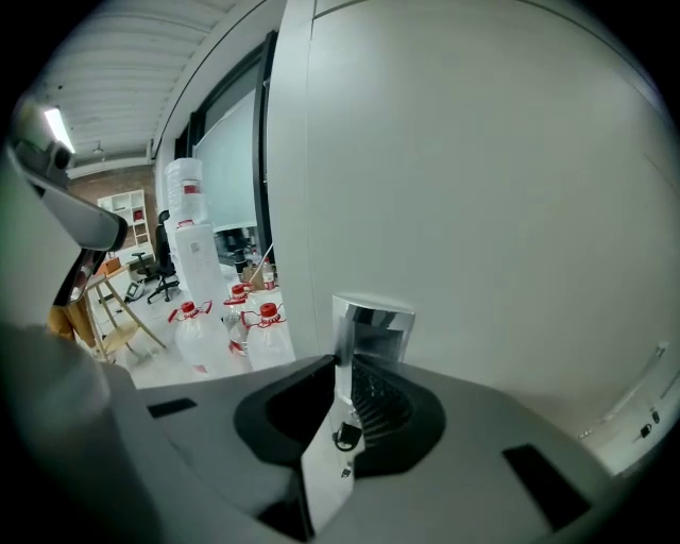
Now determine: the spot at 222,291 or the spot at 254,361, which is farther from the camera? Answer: the spot at 222,291
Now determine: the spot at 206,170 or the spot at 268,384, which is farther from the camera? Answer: the spot at 206,170
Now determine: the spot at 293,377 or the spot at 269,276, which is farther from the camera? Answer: the spot at 269,276
